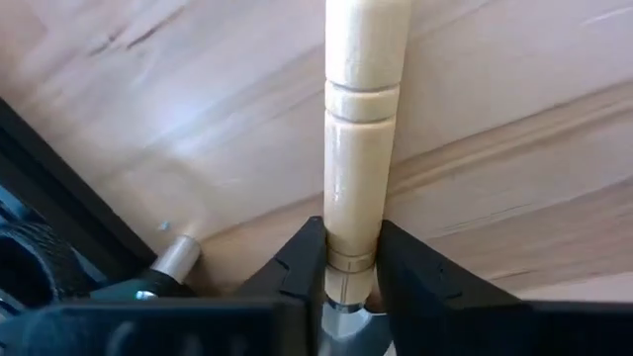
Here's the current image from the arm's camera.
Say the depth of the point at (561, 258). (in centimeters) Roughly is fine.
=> 10 centimeters.
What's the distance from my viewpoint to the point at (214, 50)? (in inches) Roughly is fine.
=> 3 inches.
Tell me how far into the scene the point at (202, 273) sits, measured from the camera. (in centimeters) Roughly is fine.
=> 13 centimeters.
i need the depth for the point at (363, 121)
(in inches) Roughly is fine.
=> 3 inches.
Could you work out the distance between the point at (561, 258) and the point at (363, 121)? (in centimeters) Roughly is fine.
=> 8 centimeters.
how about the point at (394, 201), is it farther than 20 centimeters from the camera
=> Nope.
